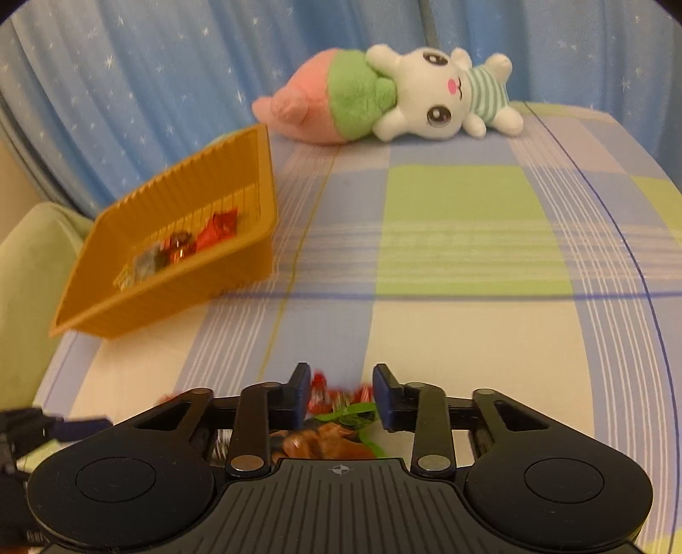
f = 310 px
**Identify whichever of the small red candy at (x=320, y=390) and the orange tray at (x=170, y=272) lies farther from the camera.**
the orange tray

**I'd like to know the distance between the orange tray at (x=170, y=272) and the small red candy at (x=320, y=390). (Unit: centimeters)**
~13.7 centimeters

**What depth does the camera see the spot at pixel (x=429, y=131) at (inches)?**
~13.3 inches

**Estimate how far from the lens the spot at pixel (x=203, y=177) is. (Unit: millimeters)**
~353 millimeters

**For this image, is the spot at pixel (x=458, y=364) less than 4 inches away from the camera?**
no

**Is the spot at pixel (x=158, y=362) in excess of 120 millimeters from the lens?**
yes

